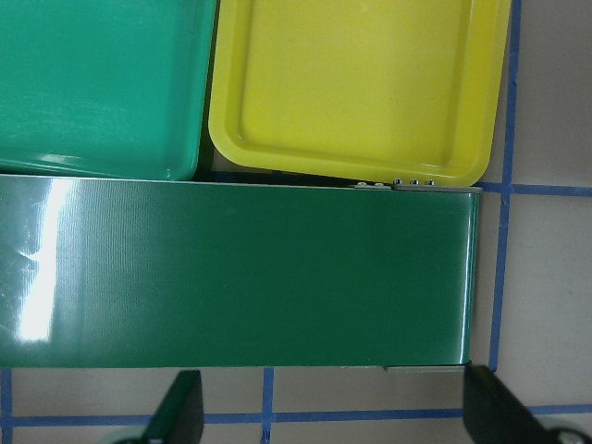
To be in line with the shallow green plastic tray near (104, 78), the fingertips should slide 0.188 m left.
To face the shallow green plastic tray near (104, 78) head-on, the arm should shift in its camera frame up.
